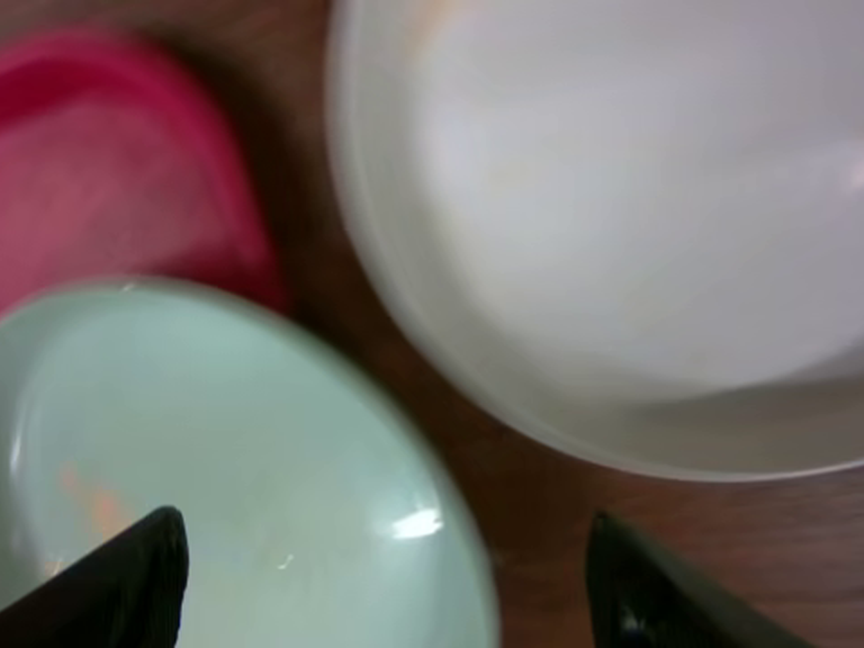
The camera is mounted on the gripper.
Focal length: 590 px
Seen in this image, does the red tray seen at (40, 173) lie right or left of the gripper?
left

Looking across the image horizontally, which side of the white plate seen at (144, 396) are the gripper fingers on?
right

is the white plate seen at (144, 396) down or up from the red tray seen at (40, 173) in the frame
down

Moving forward 20 centimeters, would the gripper's fingertips stop short of the red tray seen at (40, 173)?
no

Is advancing the gripper 12 centimeters too little to take its fingertips up to the white plate seen at (144, 396)?
no

